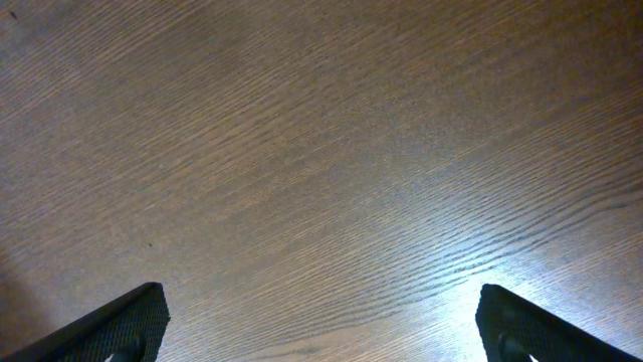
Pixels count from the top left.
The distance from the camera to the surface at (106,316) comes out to 0.07 m.
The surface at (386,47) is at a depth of 0.23 m.
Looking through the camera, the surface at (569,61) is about 0.23 m away.
